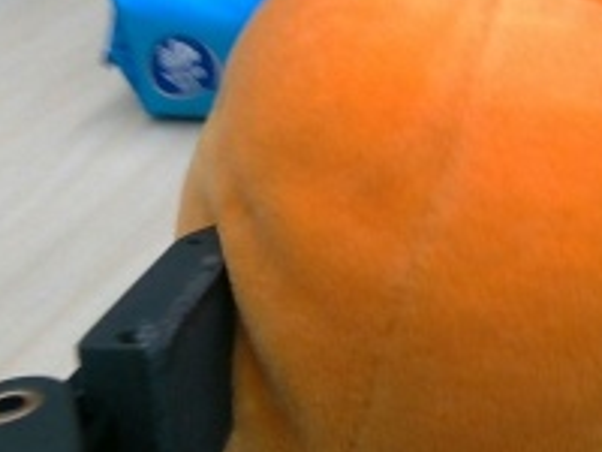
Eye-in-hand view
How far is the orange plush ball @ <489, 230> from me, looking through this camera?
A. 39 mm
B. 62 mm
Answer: B. 62 mm
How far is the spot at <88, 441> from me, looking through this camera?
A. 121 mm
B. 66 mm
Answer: B. 66 mm
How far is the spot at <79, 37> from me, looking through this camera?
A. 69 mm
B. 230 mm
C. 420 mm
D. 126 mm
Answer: C. 420 mm
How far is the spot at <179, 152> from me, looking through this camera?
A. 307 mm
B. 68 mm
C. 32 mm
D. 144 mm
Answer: A. 307 mm
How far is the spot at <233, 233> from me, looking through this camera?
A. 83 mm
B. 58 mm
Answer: A. 83 mm
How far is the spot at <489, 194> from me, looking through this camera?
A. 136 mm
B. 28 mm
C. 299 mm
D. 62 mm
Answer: D. 62 mm
